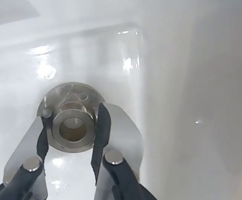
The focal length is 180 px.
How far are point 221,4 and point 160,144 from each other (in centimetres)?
11.9

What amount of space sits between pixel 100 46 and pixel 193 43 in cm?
7.0

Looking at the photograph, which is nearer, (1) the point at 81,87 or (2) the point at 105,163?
(2) the point at 105,163

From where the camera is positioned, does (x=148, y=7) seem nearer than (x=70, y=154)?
Yes

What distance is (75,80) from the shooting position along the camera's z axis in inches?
5.44

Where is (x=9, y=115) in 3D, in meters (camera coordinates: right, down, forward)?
(-0.094, 0.014, 0.135)

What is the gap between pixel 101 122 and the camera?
0.109 meters

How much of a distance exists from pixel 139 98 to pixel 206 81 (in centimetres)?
5.5

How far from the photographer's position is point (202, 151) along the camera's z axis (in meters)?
0.182

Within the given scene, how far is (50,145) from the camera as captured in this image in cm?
12.2

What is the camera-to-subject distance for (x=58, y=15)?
12.1 cm

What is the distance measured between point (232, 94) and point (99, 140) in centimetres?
12.6

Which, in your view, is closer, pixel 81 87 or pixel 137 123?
pixel 81 87

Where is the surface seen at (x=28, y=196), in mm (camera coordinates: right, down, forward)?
(-39, 42, 68)

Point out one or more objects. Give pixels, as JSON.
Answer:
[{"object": "clear bin", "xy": [217, 43]}]

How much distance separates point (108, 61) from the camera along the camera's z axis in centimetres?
13.9

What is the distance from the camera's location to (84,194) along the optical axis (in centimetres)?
17.6

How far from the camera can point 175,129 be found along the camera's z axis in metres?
0.169
